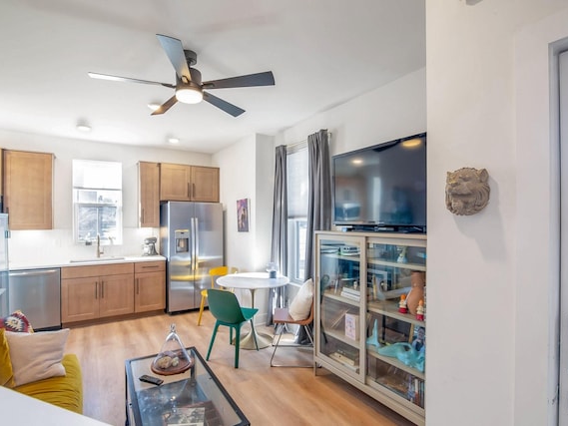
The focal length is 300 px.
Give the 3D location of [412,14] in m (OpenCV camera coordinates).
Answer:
(0.78, -1.20, 1.79)

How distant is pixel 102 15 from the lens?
1803 millimetres

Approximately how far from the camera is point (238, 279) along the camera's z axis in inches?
141

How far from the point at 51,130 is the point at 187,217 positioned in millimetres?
2158

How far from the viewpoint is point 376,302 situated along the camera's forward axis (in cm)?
243

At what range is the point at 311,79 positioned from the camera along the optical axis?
265 cm

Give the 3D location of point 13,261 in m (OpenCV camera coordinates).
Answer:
(-3.77, 0.68, 4.12)

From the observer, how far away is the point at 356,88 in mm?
2837

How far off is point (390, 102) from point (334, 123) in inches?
29.1

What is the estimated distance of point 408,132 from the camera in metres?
2.56

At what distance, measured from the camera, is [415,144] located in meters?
2.14

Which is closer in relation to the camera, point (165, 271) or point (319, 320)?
point (319, 320)

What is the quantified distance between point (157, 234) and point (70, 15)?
12.5 feet

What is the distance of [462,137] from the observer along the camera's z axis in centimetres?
118

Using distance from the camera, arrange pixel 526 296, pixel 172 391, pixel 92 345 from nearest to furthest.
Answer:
pixel 526 296 → pixel 172 391 → pixel 92 345

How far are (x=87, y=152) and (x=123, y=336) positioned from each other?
289 centimetres

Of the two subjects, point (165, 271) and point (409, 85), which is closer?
point (409, 85)

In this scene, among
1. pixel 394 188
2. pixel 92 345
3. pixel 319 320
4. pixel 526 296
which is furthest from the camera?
pixel 92 345

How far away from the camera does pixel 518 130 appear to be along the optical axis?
100 cm

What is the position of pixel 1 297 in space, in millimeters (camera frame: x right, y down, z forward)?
(-2616, 785, 2742)

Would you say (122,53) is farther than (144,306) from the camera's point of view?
No

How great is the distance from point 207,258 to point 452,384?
13.6 feet

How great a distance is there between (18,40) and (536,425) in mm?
3390
